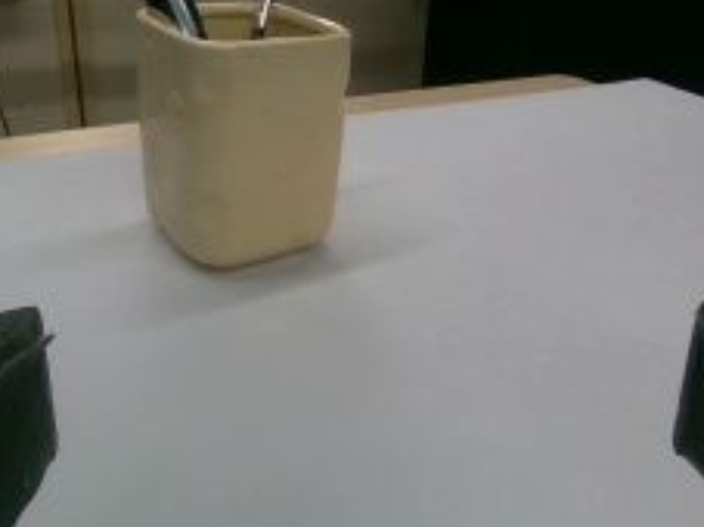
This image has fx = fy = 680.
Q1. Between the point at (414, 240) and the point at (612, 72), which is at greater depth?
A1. Of the two, the point at (414, 240) and the point at (612, 72), the farther is the point at (612, 72).

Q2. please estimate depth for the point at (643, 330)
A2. The point at (643, 330) lies at roughly 321 mm from the camera.

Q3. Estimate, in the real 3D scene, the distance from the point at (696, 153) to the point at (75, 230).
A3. The point at (696, 153) and the point at (75, 230) sit about 462 mm from each other.

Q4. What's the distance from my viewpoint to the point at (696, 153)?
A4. Measured from the camera, the point at (696, 153) is 545 mm away.

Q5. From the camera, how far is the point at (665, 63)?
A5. The distance between the lens and the point at (665, 63) is 1266 mm.

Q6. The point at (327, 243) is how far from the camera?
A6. The estimated depth of the point at (327, 243) from the camera is 361 mm.

